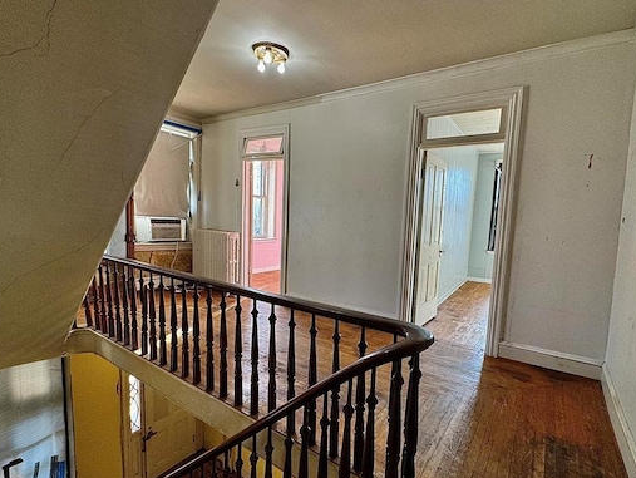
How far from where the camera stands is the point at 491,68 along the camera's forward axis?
2.74 m

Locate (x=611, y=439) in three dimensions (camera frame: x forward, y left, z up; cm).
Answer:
(170, -166, -113)

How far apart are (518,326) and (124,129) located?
9.87 feet

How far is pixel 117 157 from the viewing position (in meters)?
1.52

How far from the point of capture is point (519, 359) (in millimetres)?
2644

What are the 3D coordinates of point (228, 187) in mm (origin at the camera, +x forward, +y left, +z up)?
(5010, 1273, 741)

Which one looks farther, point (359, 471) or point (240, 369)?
point (240, 369)

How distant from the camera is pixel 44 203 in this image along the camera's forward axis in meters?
1.53

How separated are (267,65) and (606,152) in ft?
9.39

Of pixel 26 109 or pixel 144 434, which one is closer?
pixel 26 109

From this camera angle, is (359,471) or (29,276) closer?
(359,471)

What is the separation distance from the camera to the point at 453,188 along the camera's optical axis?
15.6 ft

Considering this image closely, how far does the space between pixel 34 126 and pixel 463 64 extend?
2.97 m

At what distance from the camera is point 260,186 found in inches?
286

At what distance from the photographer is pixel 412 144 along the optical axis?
3.24m

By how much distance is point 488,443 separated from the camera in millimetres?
1704

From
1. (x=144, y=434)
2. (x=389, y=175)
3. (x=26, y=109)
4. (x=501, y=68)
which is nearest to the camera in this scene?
(x=26, y=109)

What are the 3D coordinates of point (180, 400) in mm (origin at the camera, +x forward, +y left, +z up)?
(2512, 1011, -1208)

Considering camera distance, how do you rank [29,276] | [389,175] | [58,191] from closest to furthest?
[58,191] → [29,276] → [389,175]

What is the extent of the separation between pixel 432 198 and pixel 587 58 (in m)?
1.65

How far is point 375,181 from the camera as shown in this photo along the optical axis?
3516 mm

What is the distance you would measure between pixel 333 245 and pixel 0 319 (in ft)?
9.07

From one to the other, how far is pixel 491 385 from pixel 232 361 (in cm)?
201
